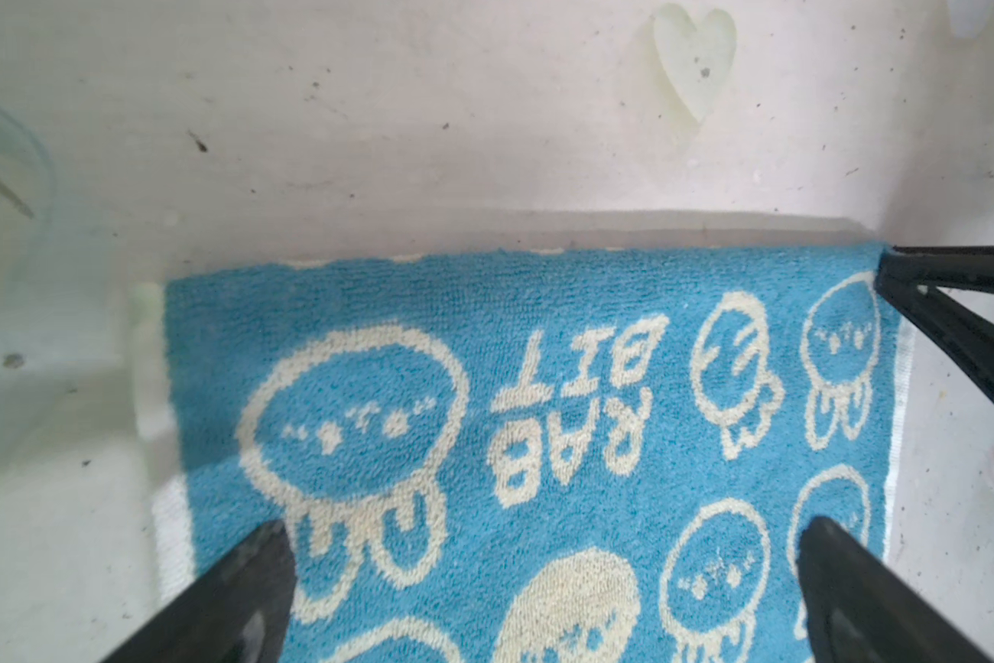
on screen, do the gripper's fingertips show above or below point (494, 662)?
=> above
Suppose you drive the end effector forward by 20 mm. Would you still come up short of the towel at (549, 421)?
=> yes
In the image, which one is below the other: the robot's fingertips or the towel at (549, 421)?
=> the robot's fingertips
